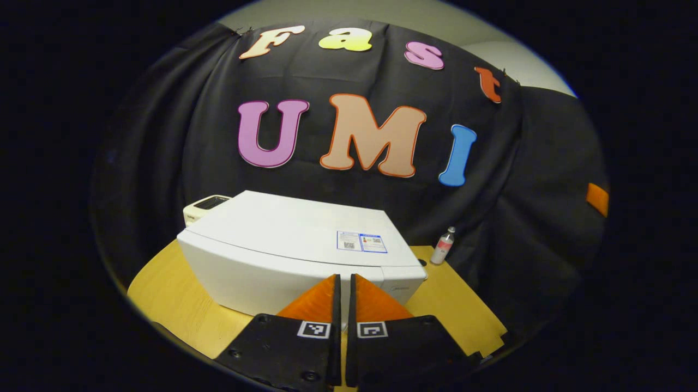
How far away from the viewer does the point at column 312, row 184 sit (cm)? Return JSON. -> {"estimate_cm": 64.1}
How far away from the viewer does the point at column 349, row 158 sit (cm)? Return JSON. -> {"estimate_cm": 60.7}
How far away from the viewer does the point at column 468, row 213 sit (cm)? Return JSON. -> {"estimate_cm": 70.2}
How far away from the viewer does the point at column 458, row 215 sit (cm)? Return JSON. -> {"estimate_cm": 67.8}
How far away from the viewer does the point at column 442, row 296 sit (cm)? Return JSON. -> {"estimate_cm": 41.9}
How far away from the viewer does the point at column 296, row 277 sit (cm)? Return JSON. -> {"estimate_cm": 18.9}
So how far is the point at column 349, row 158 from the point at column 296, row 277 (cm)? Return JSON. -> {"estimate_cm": 50.5}
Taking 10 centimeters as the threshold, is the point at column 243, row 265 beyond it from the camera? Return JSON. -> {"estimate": true}
